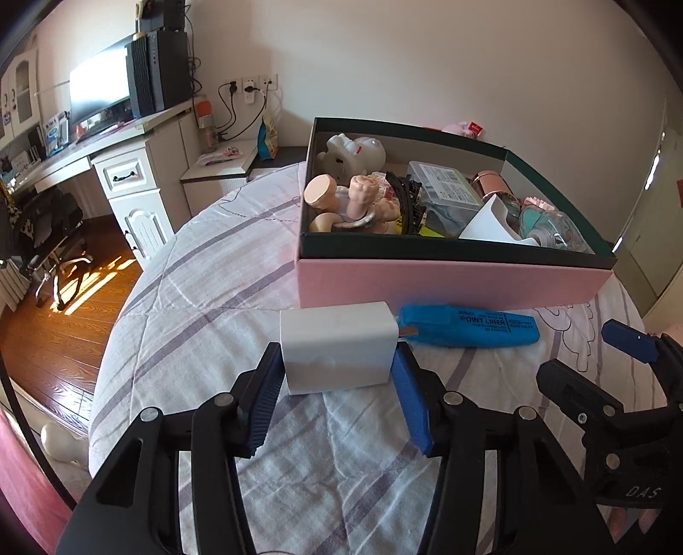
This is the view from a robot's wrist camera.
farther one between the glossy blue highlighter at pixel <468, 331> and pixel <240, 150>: Pixel <240, 150>
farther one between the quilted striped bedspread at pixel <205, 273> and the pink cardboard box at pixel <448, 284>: The quilted striped bedspread
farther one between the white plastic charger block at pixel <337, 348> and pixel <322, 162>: Pixel <322, 162>
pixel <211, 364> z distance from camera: 12.3 centimetres
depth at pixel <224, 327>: 13.9 centimetres
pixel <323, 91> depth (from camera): 98.8 centimetres
